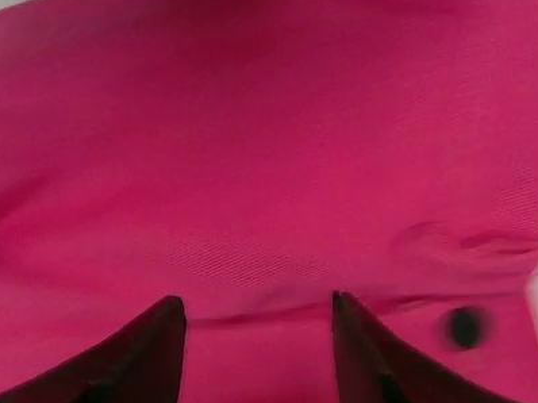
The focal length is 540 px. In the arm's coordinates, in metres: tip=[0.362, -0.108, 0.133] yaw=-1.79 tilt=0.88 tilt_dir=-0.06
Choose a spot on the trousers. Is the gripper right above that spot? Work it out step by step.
Trousers: pixel (248, 111)
Going straight down, the gripper lands at: (308, 276)
Offset right in the image ≈ -0.026 m
Offset up in the image ≈ 0.077 m
Image right, in the arm's axes = (cos(yaw), sin(yaw)) = (cos(-1.79), sin(-1.79)) = (-0.217, -0.976)
Image up, in the arm's axes = (-sin(yaw), cos(yaw)) = (0.976, -0.217)
Move = offset right × image right + offset up × image up = -0.026 × (-0.217, -0.976) + 0.077 × (0.976, -0.217) = (0.081, 0.009) m
Target = tip + move = (0.362, -0.108) + (0.081, 0.009) = (0.443, -0.099) m
Distance to move = √(0.081² + 0.009²) = 0.081 m
Lined up (within 0.02 m)? 0.081 ≥ 0.02, so no
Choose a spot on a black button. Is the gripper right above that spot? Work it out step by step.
Black button: pixel (464, 327)
Going straight down, the gripper lands at: (308, 276)
Offset right in the image ≈ 0.072 m
Offset up in the image ≈ -0.025 m
Image right, in the arm's axes = (cos(yaw), sin(yaw)) = (cos(-1.79), sin(-1.79)) = (-0.217, -0.976)
Image up, in the arm's axes = (-sin(yaw), cos(yaw)) = (0.976, -0.217)
Move = offset right × image right + offset up × image up = 0.072 × (-0.217, -0.976) + (-0.025) × (0.976, -0.217) = (-0.040, -0.065) m
Target = tip + move = (0.362, -0.108) + (-0.040, -0.065) = (0.322, -0.173) m
Distance to move = √((-0.040)² + (-0.065)²) = 0.076 m
Lined up (within 0.02 m)? 0.076 ≥ 0.02, so no
